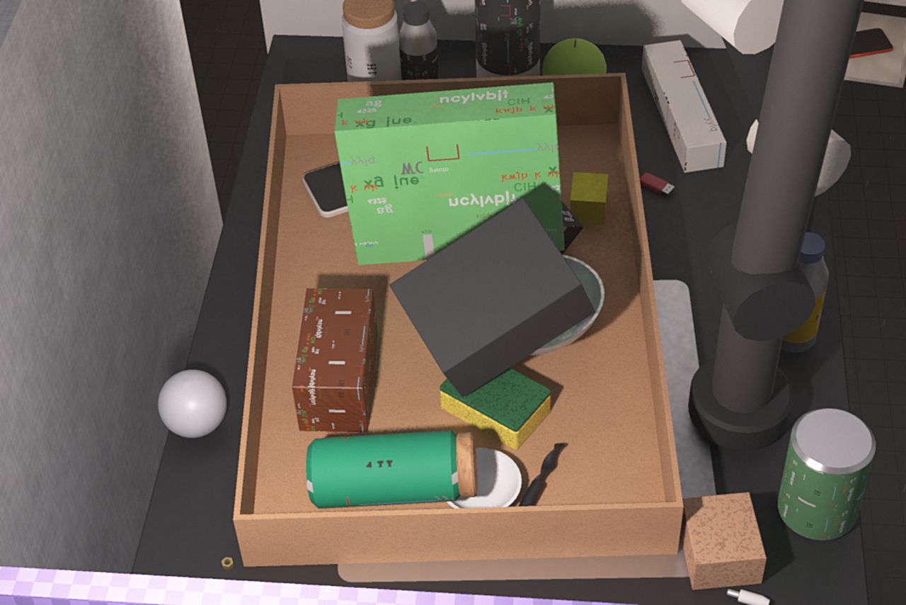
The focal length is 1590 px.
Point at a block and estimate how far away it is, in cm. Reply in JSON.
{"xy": [589, 197], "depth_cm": 173.8}
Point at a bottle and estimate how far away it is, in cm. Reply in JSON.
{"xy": [417, 44], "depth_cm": 184.5}
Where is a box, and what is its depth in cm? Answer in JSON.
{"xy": [446, 166], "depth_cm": 157.5}
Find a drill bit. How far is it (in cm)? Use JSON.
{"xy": [539, 479], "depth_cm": 151.4}
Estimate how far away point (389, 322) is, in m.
1.669
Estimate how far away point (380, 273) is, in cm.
171.7
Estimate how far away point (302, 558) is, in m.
1.467
